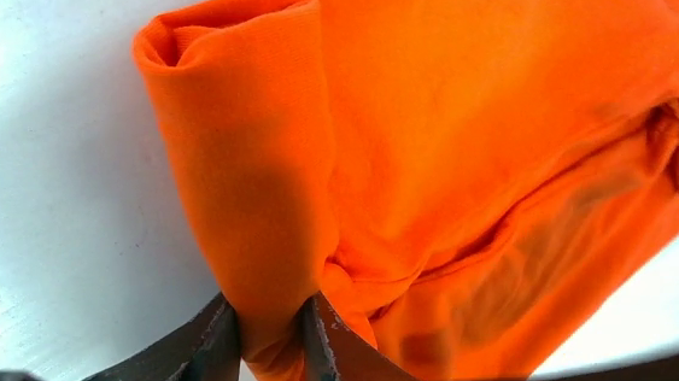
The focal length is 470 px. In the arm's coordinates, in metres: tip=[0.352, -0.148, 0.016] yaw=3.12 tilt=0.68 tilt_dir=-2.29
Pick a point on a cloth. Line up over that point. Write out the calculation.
Cloth: at (428, 138)
Going straight down, the gripper lands at: (272, 296)
Offset right in the image ≈ 0.058 m
Offset up in the image ≈ 0.046 m
Image right, in the arm's axes = (cos(yaw), sin(yaw)) = (cos(3.12), sin(3.12)) = (-1.000, 0.022)
Image up, in the arm's axes = (-sin(yaw), cos(yaw)) = (-0.022, -1.000)
Move = offset right × image right + offset up × image up = 0.058 × (-1.000, 0.022) + 0.046 × (-0.022, -1.000) = (-0.059, -0.045) m
New position = tip + move = (0.352, -0.148) + (-0.059, -0.045) = (0.293, -0.193) m
Distance to move = √((-0.059)² + (-0.045)²) = 0.074 m
Lined up already (within 0.02 m)? 0.074 ≥ 0.02, so no
